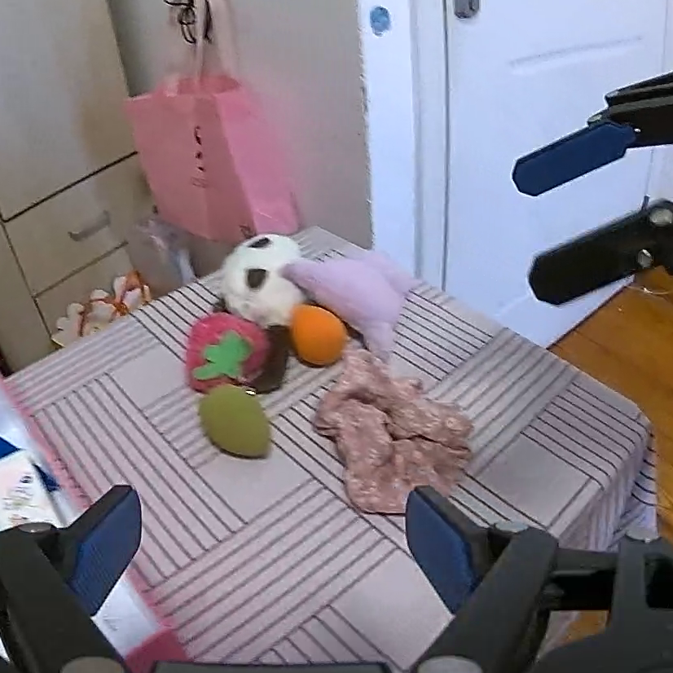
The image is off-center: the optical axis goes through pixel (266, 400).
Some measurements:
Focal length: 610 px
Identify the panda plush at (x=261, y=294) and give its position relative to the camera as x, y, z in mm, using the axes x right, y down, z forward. (-4, -47, 470)
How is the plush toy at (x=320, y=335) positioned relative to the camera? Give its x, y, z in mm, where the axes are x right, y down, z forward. (40, -15, 454)
